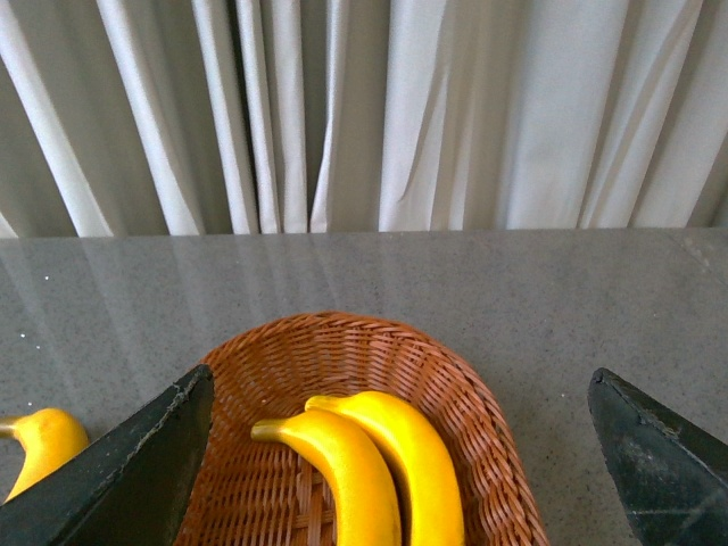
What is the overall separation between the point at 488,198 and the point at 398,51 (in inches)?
9.69

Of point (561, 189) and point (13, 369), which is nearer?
point (13, 369)

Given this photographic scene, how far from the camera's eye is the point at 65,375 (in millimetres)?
429

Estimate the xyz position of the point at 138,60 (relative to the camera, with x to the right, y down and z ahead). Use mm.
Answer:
(-266, -256, 528)

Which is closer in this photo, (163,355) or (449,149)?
(163,355)

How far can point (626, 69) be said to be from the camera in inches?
20.64

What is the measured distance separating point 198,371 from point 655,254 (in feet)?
2.149

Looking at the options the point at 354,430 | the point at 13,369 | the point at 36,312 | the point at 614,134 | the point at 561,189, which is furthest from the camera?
the point at 561,189

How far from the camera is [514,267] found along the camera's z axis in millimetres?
574

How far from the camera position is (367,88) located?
0.563 metres

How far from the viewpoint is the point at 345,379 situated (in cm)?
39.2

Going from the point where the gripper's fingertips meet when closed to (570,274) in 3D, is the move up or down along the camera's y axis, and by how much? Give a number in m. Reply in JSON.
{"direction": "up", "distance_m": 0.027}

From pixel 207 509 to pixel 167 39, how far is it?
53.1 cm

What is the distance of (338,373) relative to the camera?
39.3 centimetres

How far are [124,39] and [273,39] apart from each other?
0.560 feet

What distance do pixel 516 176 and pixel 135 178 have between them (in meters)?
0.544

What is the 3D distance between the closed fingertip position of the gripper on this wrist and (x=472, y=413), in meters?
0.237

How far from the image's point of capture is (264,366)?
0.377 metres

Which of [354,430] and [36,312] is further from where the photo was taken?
[36,312]

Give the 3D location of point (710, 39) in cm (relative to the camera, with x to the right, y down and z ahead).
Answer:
(39.0, -27.0, 50.8)

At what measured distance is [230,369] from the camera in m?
0.357

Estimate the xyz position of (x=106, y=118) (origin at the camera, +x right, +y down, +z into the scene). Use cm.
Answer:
(-35.0, -21.7, 60.9)

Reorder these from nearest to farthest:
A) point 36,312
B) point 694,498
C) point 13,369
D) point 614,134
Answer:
point 694,498 < point 13,369 < point 36,312 < point 614,134

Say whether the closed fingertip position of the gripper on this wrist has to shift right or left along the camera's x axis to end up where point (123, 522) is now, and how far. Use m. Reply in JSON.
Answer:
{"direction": "left", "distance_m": 0.044}

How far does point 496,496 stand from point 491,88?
47.6 centimetres

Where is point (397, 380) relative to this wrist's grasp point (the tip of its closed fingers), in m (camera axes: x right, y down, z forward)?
(0.020, 0.062, 0.275)

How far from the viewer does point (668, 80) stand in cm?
52.0
